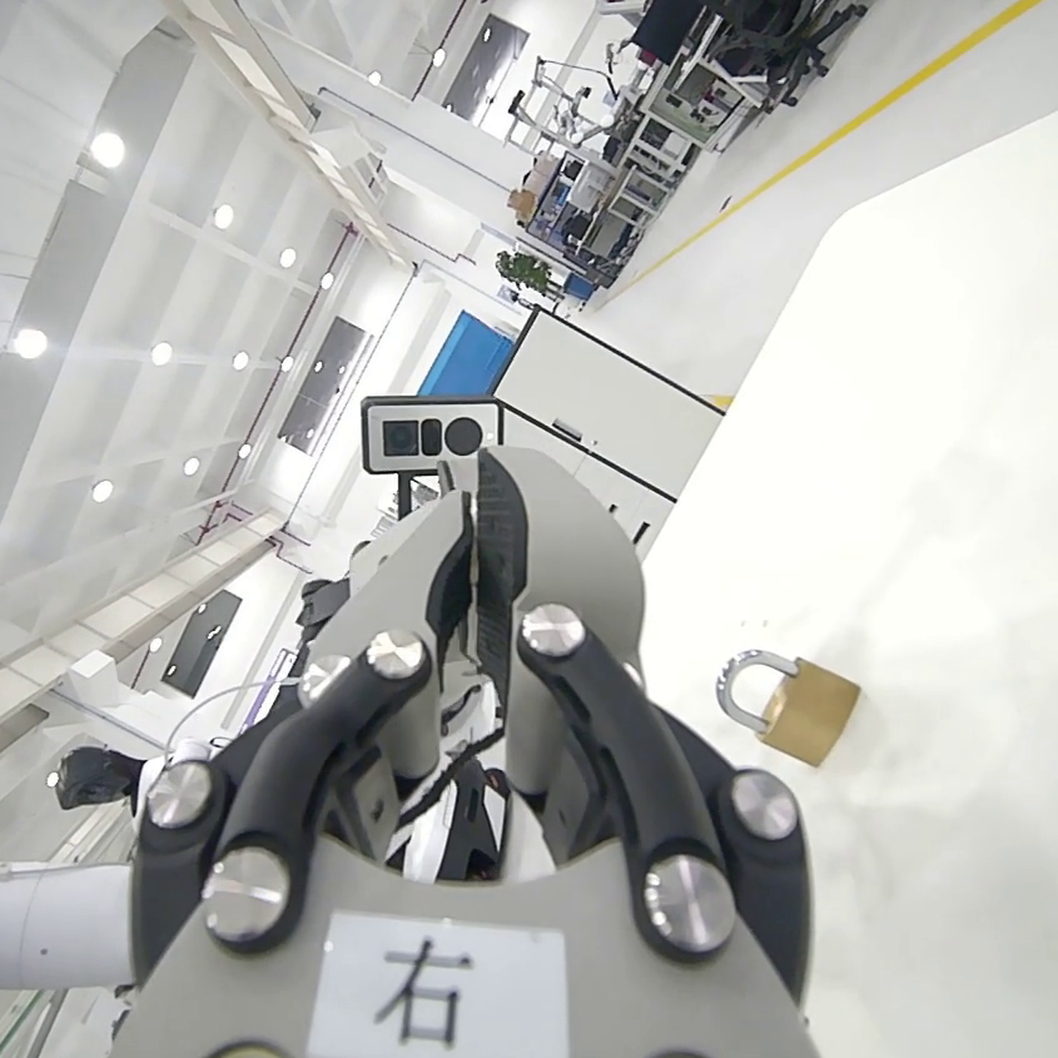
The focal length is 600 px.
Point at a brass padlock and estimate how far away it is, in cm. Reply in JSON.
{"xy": [810, 713], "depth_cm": 27.2}
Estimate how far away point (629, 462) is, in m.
2.330
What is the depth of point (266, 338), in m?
6.150
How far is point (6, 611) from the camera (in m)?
4.338
